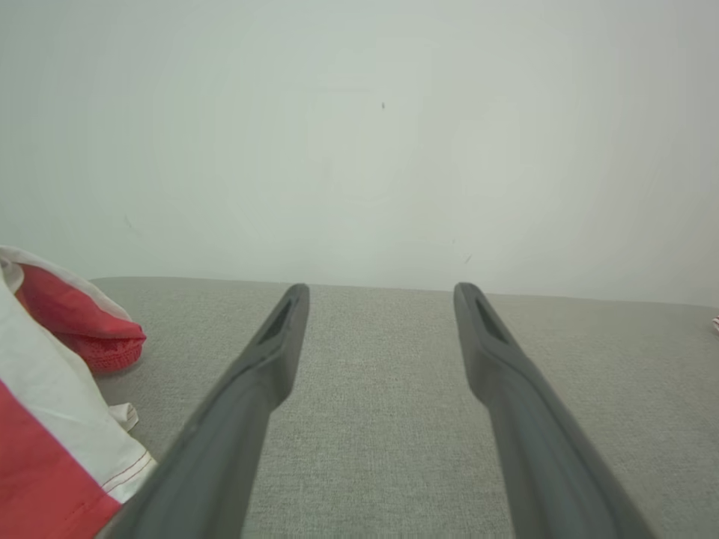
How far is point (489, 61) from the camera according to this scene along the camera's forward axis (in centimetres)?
55.6

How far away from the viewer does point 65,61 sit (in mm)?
541

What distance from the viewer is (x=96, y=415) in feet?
0.66

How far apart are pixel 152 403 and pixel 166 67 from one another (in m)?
0.50

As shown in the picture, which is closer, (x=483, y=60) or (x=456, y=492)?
(x=456, y=492)

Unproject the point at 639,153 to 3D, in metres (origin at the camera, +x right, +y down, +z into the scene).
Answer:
(0.499, -0.208, 0.610)

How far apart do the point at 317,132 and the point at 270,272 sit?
0.845 ft

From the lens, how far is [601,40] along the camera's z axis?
1.794 ft

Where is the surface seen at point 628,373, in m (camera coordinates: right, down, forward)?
(0.276, 0.107, 0.344)

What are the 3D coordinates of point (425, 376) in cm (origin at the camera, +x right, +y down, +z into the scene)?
(6.0, 9.7, 31.8)

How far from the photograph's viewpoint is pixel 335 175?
611 mm

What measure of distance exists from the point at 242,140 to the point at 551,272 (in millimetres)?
610

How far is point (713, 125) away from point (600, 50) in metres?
0.27

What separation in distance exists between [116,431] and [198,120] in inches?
19.85

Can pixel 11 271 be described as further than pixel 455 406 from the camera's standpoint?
No

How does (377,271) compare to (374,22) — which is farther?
(377,271)

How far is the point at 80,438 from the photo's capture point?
0.20 m

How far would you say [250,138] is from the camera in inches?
23.12

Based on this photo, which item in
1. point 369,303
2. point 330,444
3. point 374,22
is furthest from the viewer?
point 374,22

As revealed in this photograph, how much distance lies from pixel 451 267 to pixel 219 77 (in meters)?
0.50

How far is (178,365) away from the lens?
1.045 ft

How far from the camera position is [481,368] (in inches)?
3.21

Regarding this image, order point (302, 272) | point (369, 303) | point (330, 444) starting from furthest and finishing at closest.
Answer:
point (302, 272)
point (369, 303)
point (330, 444)
